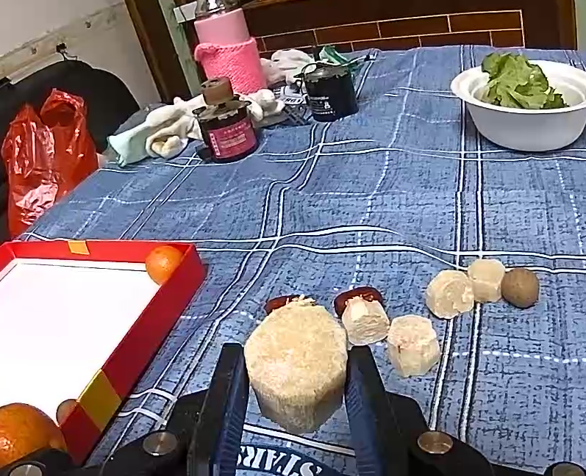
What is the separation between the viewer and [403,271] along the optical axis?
27.8cm

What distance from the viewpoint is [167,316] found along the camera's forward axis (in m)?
0.289

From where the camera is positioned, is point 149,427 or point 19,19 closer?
point 149,427

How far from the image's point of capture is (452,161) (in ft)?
1.234

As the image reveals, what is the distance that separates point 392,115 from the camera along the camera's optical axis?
473mm

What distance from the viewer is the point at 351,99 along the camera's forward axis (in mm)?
512

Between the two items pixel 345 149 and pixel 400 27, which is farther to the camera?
pixel 400 27

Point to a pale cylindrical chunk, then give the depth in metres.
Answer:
(296, 371), 0.104 metres

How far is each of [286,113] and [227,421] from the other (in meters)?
0.483

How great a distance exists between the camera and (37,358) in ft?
0.954

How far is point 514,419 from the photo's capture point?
0.596 feet

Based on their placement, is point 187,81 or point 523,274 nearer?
point 523,274

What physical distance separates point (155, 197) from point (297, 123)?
0.614ft

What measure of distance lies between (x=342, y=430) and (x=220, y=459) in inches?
5.69

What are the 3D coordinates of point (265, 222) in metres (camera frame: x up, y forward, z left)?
(0.013, 0.362, 0.022)

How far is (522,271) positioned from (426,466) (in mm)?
192

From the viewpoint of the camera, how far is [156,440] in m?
0.078

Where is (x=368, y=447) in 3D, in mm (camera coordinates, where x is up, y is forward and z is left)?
(-42, 84, -15)
